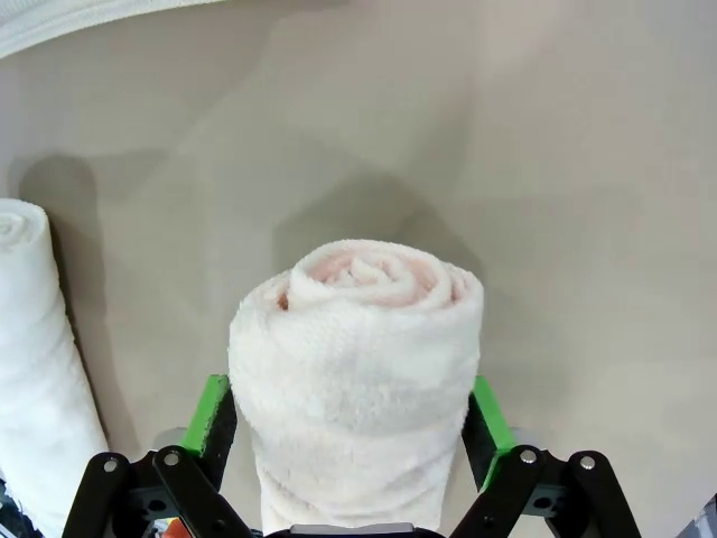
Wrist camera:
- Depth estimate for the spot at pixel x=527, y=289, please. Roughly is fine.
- roughly 15 cm
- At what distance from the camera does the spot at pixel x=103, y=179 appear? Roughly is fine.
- roughly 16 cm
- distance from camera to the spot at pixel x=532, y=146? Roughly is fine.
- roughly 13 cm
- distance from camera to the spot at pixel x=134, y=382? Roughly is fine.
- roughly 21 cm
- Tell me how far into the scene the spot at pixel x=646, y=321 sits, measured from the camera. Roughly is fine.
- roughly 15 cm
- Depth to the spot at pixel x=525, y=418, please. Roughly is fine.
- roughly 18 cm
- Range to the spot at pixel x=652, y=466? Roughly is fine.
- roughly 18 cm
